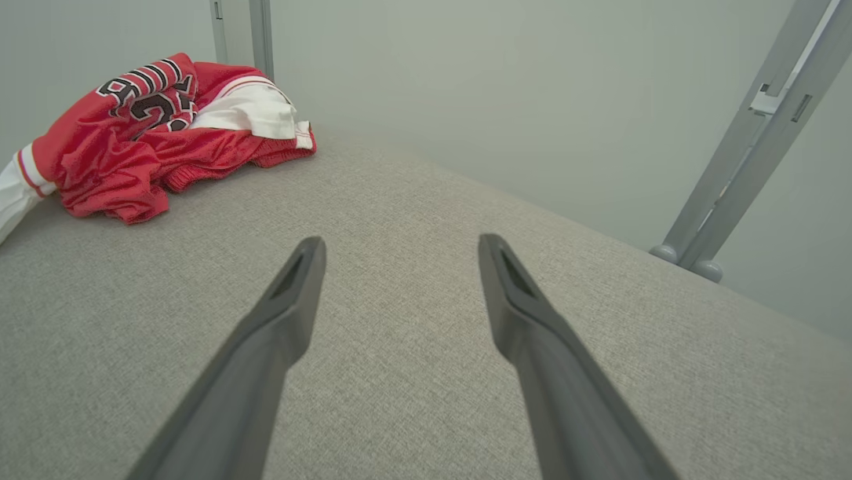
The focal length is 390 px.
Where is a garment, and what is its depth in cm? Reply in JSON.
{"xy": [187, 118], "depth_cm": 38.0}
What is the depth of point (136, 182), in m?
0.31
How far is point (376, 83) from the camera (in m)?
0.84
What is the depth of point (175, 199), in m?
0.36
